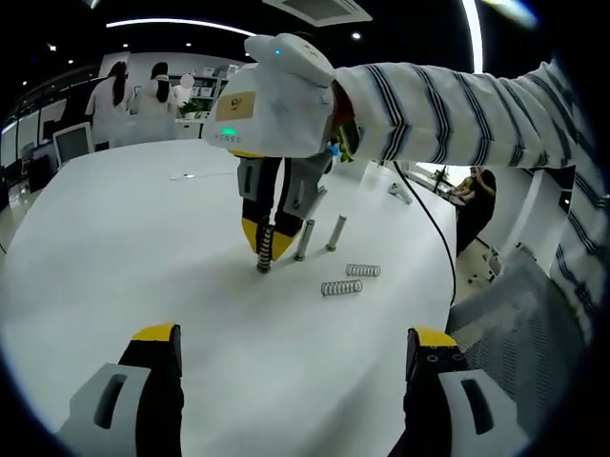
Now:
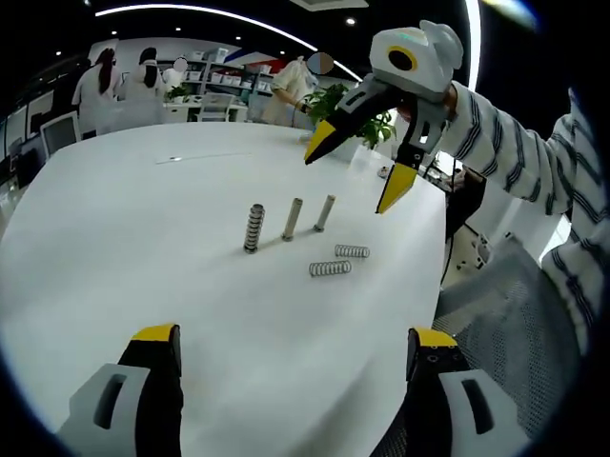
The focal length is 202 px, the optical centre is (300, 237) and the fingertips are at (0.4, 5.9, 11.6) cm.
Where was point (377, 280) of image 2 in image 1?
[387, 297]
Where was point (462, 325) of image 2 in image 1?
[473, 340]
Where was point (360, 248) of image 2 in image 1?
[372, 267]
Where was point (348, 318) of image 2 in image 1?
[358, 335]
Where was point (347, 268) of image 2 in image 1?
[358, 287]
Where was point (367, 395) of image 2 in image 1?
[370, 401]
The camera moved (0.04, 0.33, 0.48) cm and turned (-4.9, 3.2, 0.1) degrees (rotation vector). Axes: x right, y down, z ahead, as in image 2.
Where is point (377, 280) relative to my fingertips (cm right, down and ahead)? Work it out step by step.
Match in image 1: (387, 297)
Lens distortion: small
Without the rotation = (387, 297) rotated by (4.9, -3.2, -0.1) degrees = (372, 277)
Disparity in x = 372 - 377 = -5 px, too small to triangulate
Depth: about 25.4 cm
Right of the camera: about 10.5 cm
Down from the camera: about 5.9 cm
From the fingertips = (right, down, depth) - fingertips = (10.5, 5.9, 25.4) - (0.4, 5.9, 11.6) = (10.1, 0.0, 13.8) cm
Would the fingertips close on that exact spot? no
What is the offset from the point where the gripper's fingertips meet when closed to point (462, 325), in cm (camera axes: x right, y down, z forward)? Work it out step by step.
Match in image 1: (473, 340)
Lens distortion: too large to triangulate
Depth: about 20.1 cm
Right of the camera: about 23.7 cm
Down from the camera: about 12.9 cm
From the fingertips = (right, down, depth) - fingertips = (23.7, 12.9, 20.1) - (0.4, 5.9, 11.6) = (23.3, 7.0, 8.5) cm
Would the fingertips close on that exact spot? no
